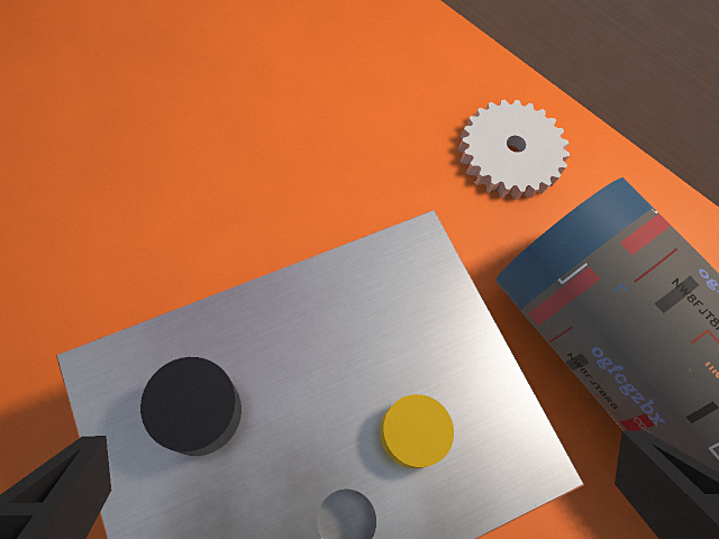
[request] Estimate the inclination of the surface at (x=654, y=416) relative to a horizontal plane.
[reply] 67°
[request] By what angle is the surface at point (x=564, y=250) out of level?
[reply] 38°
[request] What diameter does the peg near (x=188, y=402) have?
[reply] 26 mm
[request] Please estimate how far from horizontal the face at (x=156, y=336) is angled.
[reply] 0°
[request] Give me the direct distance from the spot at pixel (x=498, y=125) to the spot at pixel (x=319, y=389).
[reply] 157 mm
